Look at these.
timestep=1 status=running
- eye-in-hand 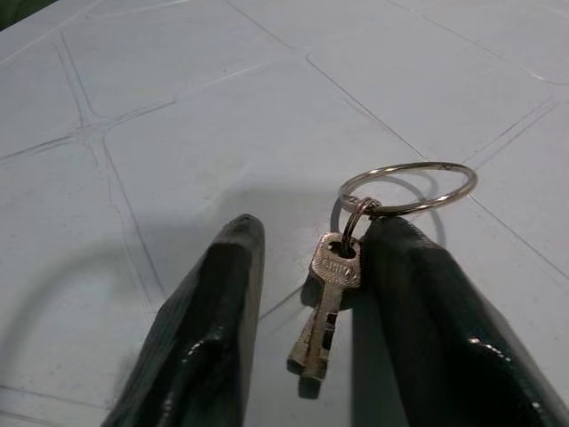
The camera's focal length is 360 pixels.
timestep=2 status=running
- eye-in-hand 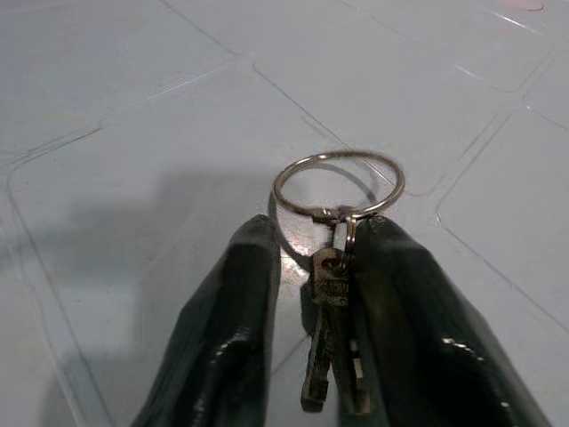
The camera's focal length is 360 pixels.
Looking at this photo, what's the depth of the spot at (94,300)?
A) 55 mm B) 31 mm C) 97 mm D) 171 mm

C

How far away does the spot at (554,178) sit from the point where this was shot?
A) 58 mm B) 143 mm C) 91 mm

B

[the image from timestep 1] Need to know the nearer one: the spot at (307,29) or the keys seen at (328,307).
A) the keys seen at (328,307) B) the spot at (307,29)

A

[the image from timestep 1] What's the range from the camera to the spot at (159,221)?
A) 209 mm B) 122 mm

B

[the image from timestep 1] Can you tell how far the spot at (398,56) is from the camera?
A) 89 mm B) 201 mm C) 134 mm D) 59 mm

B

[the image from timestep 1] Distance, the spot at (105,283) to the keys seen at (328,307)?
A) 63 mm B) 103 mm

A

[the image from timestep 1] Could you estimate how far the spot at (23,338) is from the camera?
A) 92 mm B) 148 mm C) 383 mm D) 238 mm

A

